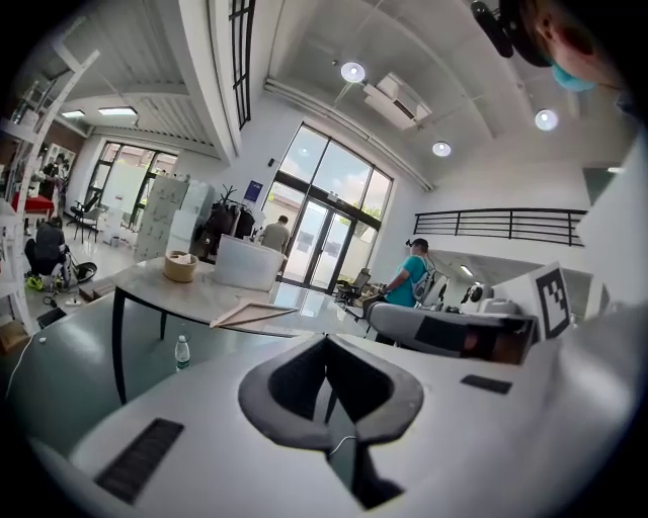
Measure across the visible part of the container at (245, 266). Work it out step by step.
Actual size ≈ 32.3 cm
Edge pixels: (216, 257), (275, 273)
Size in pixels = √((275 - 216)² + (273 - 257)²) = 61 px
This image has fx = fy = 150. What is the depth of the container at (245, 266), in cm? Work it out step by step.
Distance from the camera = focal length · actual size / size in pixels = 150 · 32.3 / 61 = 79.4 cm
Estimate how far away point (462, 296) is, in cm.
474.0
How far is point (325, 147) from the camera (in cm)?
392.9
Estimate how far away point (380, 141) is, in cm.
370.5
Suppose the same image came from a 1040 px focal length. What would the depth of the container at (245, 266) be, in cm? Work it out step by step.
Distance from the camera = focal length · actual size / size in pixels = 1040 · 32.3 / 61 = 550.7 cm
